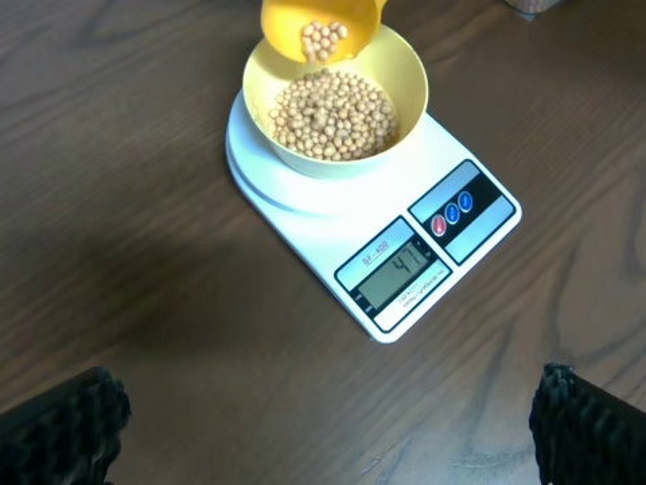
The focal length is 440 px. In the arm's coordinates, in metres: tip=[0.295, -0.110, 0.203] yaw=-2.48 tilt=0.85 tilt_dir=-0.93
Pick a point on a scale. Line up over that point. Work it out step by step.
Scale: pixel (390, 231)
Going straight down, the gripper lands at: (325, 414)
Offset right in the picture ≈ 0.045 m
Offset up in the picture ≈ 0.121 m
Picture right, in the arm's axes = (cos(yaw), sin(yaw)) = (cos(-2.48), sin(-2.48)) = (-0.789, -0.614)
Picture up, in the arm's axes = (-sin(yaw), cos(yaw)) = (0.614, -0.789)
Move = offset right × picture right + offset up × picture up = 0.045 × (-0.789, -0.614) + 0.121 × (0.614, -0.789) = (0.039, -0.123) m
New position = tip + move = (0.295, -0.110) + (0.039, -0.123) = (0.334, -0.233) m
Distance to move = √(0.039² + (-0.123)²) = 0.129 m
Lined up already (within 0.02 m)? 0.129 ≥ 0.02, so no
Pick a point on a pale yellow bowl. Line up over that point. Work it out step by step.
Pale yellow bowl: pixel (388, 62)
Going straight down, the gripper lands at: (325, 414)
Offset right in the picture ≈ 0.041 m
Offset up in the picture ≈ 0.230 m
Picture right, in the arm's axes = (cos(yaw), sin(yaw)) = (cos(-2.48), sin(-2.48)) = (-0.789, -0.614)
Picture up, in the arm's axes = (-sin(yaw), cos(yaw)) = (0.614, -0.789)
Move = offset right × picture right + offset up × picture up = 0.041 × (-0.789, -0.614) + 0.230 × (0.614, -0.789) = (0.109, -0.207) m
New position = tip + move = (0.295, -0.110) + (0.109, -0.207) = (0.404, -0.317) m
Distance to move = √(0.109² + (-0.207)²) = 0.234 m
Lined up already (within 0.02 m)? 0.234 ≥ 0.02, so no
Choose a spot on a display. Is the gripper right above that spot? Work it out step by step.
Display: pixel (388, 280)
Going straight down, the gripper lands at: (325, 414)
Offset right in the picture ≈ 0.042 m
Offset up in the picture ≈ 0.085 m
Picture right, in the arm's axes = (cos(yaw), sin(yaw)) = (cos(-2.48), sin(-2.48)) = (-0.789, -0.614)
Picture up, in the arm's axes = (-sin(yaw), cos(yaw)) = (0.614, -0.789)
Move = offset right × picture right + offset up × picture up = 0.042 × (-0.789, -0.614) + 0.085 × (0.614, -0.789) = (0.019, -0.093) m
New position = tip + move = (0.295, -0.110) + (0.019, -0.093) = (0.314, -0.203) m
Distance to move = √(0.019² + (-0.093)²) = 0.095 m
Lined up (within 0.02 m)? 0.095 ≥ 0.02, so no
